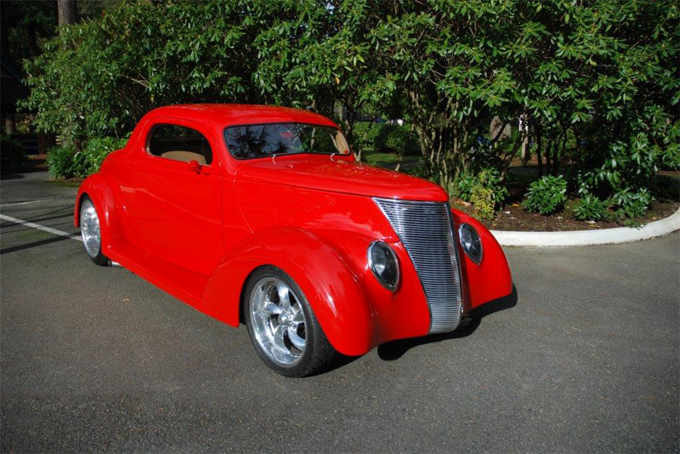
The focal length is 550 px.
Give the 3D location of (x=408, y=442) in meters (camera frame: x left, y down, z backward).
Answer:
(-0.36, 1.13, -2.89)

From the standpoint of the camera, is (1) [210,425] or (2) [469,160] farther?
(2) [469,160]

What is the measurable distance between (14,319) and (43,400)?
160 cm

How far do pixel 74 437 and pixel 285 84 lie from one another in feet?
19.6

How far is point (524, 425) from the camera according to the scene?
3029 millimetres

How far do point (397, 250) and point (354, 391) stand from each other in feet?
3.07

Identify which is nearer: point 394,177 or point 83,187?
point 394,177

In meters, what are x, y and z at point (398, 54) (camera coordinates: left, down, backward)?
(-0.73, -2.16, -6.91)

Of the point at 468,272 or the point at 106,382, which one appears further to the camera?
the point at 468,272

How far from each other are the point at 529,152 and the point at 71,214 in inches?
301

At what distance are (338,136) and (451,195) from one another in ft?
11.7

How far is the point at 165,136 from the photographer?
5414 millimetres

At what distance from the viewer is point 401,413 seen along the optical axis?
3.17 m

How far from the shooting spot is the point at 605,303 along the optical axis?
16.3ft

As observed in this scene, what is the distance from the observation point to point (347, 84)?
754 cm

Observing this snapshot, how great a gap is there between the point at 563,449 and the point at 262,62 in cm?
672

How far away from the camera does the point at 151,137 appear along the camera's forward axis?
5414 mm

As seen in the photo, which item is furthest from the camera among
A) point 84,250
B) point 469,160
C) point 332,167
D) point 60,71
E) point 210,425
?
point 60,71

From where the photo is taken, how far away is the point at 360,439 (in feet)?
9.58

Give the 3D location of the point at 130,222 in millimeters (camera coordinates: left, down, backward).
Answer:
(2074, -47, -5445)

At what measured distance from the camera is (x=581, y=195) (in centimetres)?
836

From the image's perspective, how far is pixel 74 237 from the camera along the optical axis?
296 inches

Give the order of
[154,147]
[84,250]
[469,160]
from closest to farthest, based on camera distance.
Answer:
[154,147] → [84,250] → [469,160]
